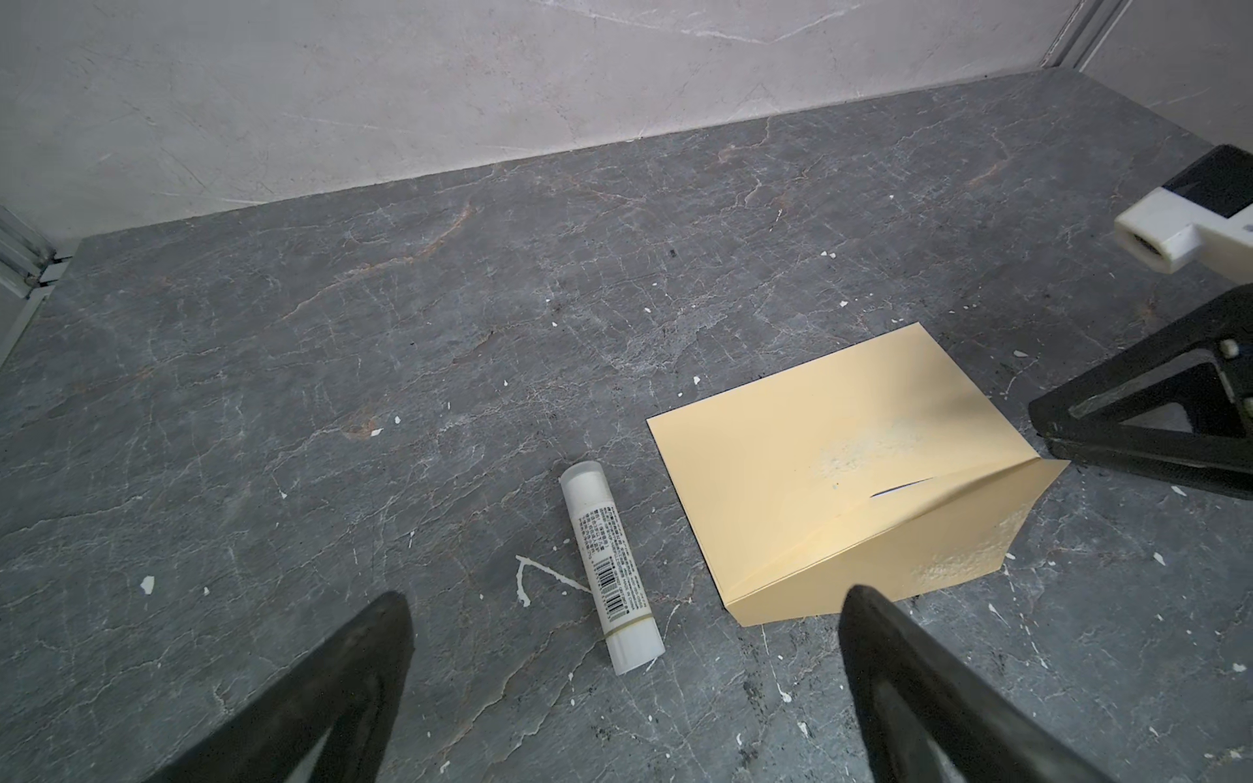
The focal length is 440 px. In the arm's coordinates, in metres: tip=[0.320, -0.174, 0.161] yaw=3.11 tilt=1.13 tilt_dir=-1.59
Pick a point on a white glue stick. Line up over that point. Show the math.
White glue stick: at (633, 637)
Where the gripper would land: (626, 685)
Offset right in the picture ≈ 0.004 m
Offset up in the picture ≈ 0.015 m
Picture right, in the arm's axes = (cos(yaw), sin(yaw)) = (cos(3.11), sin(3.11)) = (-1.000, 0.032)
Picture up, in the arm's axes = (-sin(yaw), cos(yaw)) = (-0.032, -1.000)
Move = offset right × picture right + offset up × picture up = 0.004 × (-1.000, 0.032) + 0.015 × (-0.032, -1.000) = (-0.004, -0.015) m
Goal = tip + move = (0.320, -0.174) + (-0.004, -0.015) = (0.316, -0.189) m
Distance to move = √((-0.004)² + (-0.015)²) = 0.016 m
Lined up before the move (within 0.02 m)? 0.016 < 0.02, so yes
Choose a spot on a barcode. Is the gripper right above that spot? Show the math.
Barcode: at (611, 594)
Where the gripper would land: (626, 685)
Offset right in the picture ≈ -0.007 m
Offset up in the picture ≈ 0.033 m
Picture right, in the arm's axes = (cos(yaw), sin(yaw)) = (cos(3.11), sin(3.11)) = (-1.000, 0.032)
Picture up, in the arm's axes = (-sin(yaw), cos(yaw)) = (-0.032, -1.000)
Move = offset right × picture right + offset up × picture up = -0.007 × (-1.000, 0.032) + 0.033 × (-0.032, -1.000) = (0.006, -0.033) m
Goal = tip + move = (0.320, -0.174) + (0.006, -0.033) = (0.326, -0.207) m
Distance to move = √(0.006² + (-0.033)²) = 0.034 m
Lined up (within 0.02 m)? 0.034 ≥ 0.02, so no
